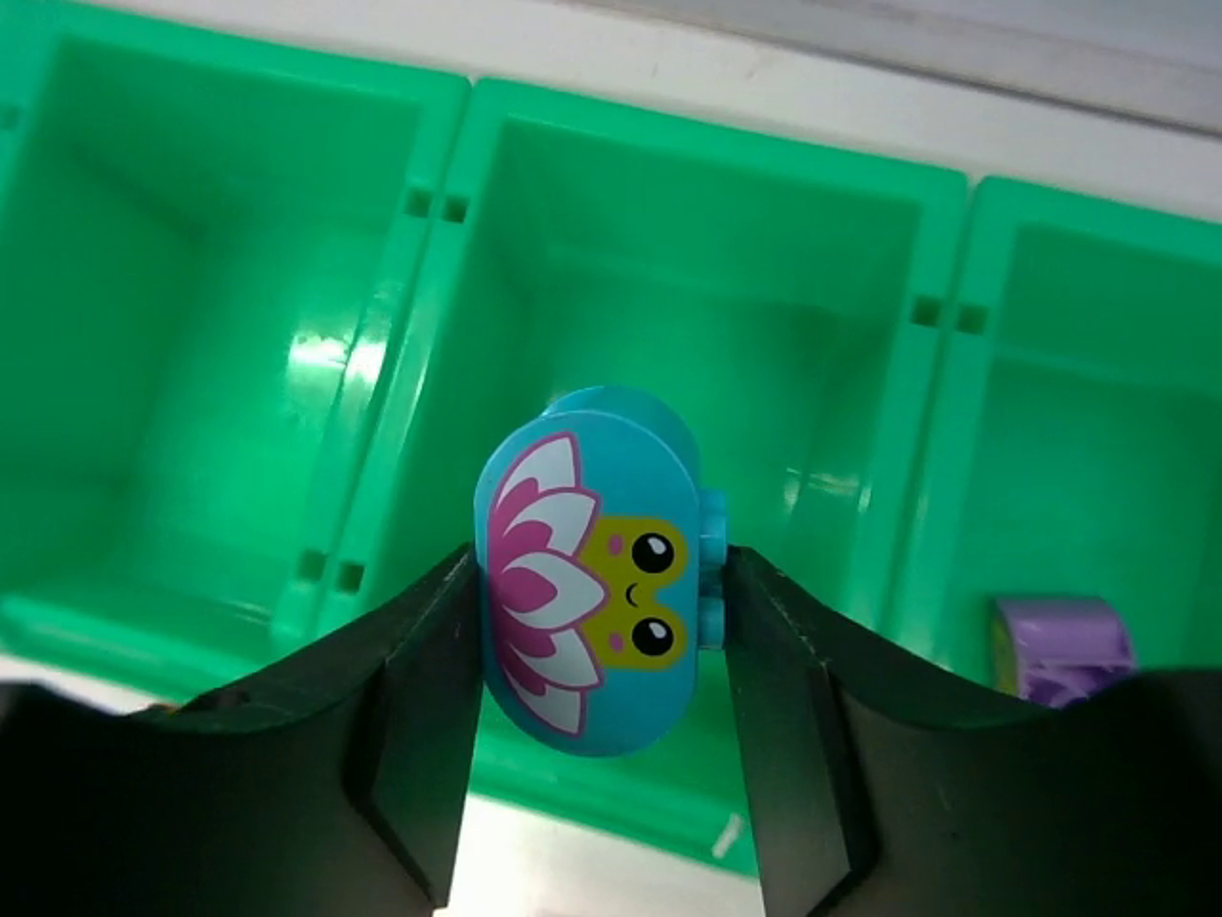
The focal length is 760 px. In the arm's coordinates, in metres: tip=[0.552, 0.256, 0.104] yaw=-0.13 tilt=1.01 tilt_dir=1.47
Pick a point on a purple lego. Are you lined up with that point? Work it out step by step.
Purple lego: pixel (1058, 648)
Spot straight below the gripper: (604, 560)
Error right in the picture ≈ 0.120 m
Error up in the picture ≈ -0.024 m
Picture right, in the arm's axes = (cos(yaw), sin(yaw)) = (cos(-0.13), sin(-0.13)) = (0.992, -0.130)
Picture up, in the arm's axes = (-sin(yaw), cos(yaw)) = (0.130, 0.992)
Move = error right · picture right + error up · picture up = 0.120 · (0.992, -0.130) + (-0.024) · (0.130, 0.992) = (0.116, -0.039) m
Target = tip + move = (0.552, 0.256) + (0.116, -0.039) = (0.668, 0.217) m
Distance to move = √(0.116² + (-0.039)²) = 0.122 m
Lined up (within 0.02 m)? 0.122 ≥ 0.02, so no
